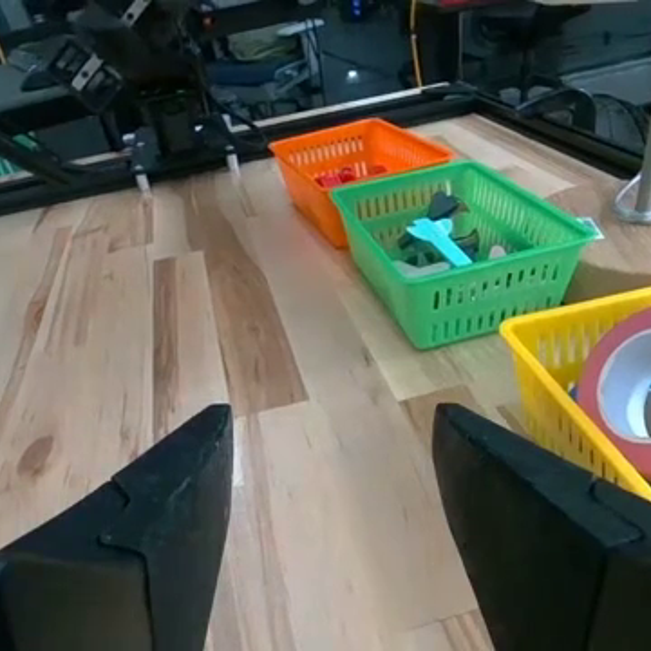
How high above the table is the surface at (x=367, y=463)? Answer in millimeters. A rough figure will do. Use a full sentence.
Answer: The surface at (x=367, y=463) is 0 mm above the table.
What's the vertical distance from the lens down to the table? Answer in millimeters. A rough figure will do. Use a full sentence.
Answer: The camera is 215 mm above the table.
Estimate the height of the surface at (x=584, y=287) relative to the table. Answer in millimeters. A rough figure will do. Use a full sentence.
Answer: The surface at (x=584, y=287) is 19 mm above the table.
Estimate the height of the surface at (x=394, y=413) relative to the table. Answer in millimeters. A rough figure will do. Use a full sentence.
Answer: The surface at (x=394, y=413) is 0 mm above the table.
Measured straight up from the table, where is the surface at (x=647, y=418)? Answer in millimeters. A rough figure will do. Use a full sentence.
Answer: Relative to the table, the height of the surface at (x=647, y=418) is 38 mm.
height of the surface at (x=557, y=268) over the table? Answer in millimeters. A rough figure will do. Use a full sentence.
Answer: The surface at (x=557, y=268) is 41 mm above the table.
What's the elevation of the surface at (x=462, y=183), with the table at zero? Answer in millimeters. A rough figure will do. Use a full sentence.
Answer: Measured up from the table, the surface at (x=462, y=183) is at 43 mm.
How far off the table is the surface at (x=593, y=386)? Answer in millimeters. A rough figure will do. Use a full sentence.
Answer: Relative to the table, the height of the surface at (x=593, y=386) is 57 mm.
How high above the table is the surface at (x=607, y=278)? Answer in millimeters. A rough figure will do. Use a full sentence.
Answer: The surface at (x=607, y=278) is 28 mm above the table.
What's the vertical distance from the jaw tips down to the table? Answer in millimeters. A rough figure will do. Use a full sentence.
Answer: To bring its tips level with the table, the hand must descend 138 mm.
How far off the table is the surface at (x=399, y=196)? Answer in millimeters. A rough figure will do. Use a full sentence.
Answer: Relative to the table, the height of the surface at (x=399, y=196) is 42 mm.
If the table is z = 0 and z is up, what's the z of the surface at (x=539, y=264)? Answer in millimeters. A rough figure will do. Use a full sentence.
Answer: Relative to the table, the height of the surface at (x=539, y=264) is 48 mm.
